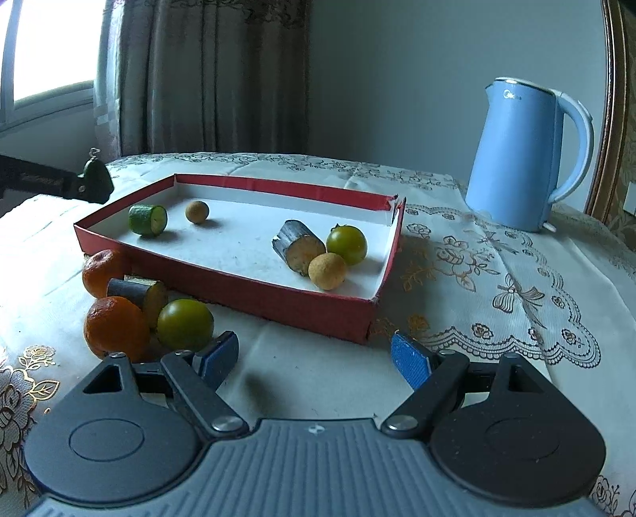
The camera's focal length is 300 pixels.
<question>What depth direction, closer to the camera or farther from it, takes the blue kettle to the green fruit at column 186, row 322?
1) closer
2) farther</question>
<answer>1) closer</answer>
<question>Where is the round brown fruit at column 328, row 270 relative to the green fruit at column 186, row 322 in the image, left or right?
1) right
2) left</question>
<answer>1) right</answer>
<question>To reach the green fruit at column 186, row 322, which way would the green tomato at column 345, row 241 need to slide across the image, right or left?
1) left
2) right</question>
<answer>1) left</answer>
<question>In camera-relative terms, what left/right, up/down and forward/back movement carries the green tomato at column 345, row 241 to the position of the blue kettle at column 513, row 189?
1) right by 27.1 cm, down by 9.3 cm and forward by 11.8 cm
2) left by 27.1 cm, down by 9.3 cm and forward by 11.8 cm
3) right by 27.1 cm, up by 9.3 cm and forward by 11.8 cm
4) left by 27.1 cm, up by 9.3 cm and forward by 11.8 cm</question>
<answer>3) right by 27.1 cm, up by 9.3 cm and forward by 11.8 cm</answer>
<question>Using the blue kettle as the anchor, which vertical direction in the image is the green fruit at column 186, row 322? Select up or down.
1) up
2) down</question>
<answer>2) down</answer>
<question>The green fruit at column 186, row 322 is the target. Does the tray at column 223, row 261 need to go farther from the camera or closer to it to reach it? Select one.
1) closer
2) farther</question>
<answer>1) closer</answer>
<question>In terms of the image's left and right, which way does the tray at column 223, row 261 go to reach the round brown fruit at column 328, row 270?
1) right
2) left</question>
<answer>1) right</answer>
